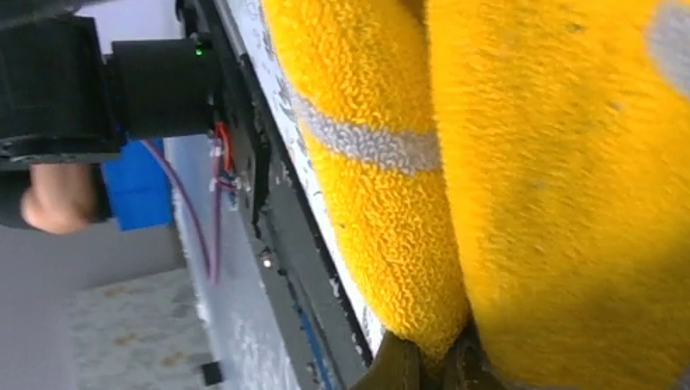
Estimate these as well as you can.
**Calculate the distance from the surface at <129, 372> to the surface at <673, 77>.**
234.5 centimetres

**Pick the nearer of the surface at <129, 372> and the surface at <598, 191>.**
the surface at <598, 191>

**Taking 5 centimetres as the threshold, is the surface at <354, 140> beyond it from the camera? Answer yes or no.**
yes

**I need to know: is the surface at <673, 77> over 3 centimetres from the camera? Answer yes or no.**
yes

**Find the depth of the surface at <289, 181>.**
33.1 centimetres

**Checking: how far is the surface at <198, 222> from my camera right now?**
69.5 centimetres

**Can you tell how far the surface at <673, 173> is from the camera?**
8.5 centimetres

